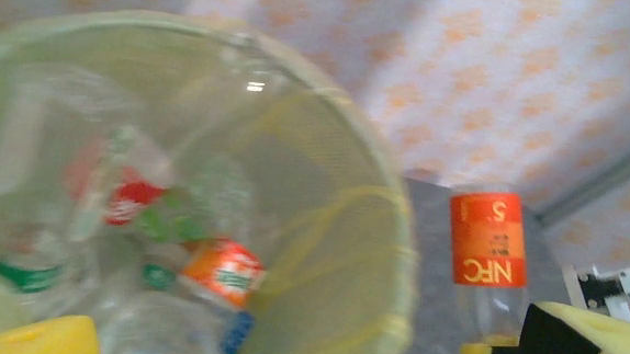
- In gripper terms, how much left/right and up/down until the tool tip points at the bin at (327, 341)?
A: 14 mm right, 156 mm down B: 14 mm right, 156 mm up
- A
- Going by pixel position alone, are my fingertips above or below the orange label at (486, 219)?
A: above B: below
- B
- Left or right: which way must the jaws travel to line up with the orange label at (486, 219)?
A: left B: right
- B
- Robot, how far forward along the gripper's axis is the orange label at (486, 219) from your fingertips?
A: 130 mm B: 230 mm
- B
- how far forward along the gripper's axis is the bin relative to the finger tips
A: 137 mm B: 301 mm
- A
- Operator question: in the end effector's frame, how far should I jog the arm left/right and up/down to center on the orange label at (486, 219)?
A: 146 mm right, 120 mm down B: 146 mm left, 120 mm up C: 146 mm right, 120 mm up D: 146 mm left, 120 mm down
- A
